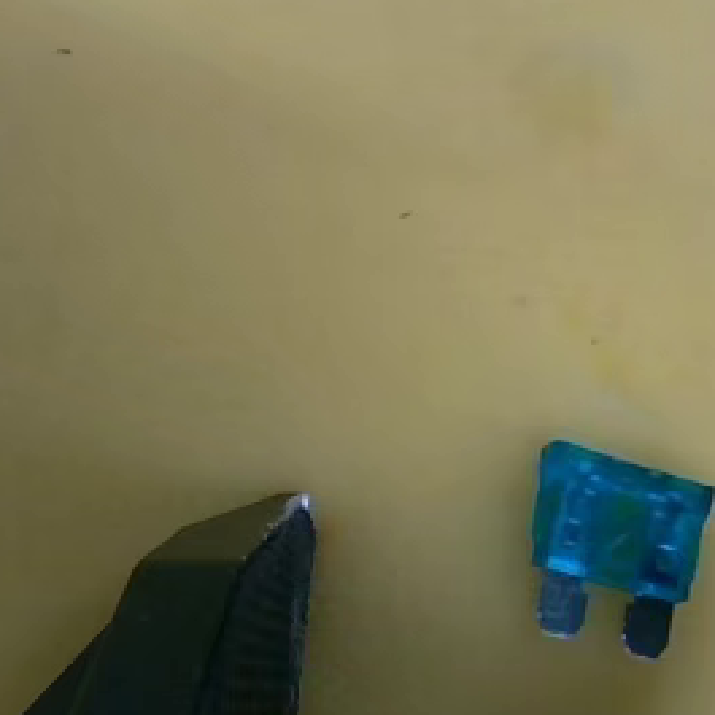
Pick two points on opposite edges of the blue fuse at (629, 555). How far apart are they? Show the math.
Real size ~ 1.7 cm
Endpoints: (531, 532), (694, 571)
Apparent size = sqrt((694 - 531)**2 + (571 - 532)**2) = 168 px
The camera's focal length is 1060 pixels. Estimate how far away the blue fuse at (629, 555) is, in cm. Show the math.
Distance from the camera = focal length * real size / apparent size = 1060 * 1.7 / 168 = 10.7 cm
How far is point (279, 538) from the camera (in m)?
0.081
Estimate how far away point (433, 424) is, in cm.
10.7
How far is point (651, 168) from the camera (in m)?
0.126
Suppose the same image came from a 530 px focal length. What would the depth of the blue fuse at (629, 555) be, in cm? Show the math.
Distance from the camera = focal length * real size / apparent size = 530 * 1.7 / 168 = 5.4 cm
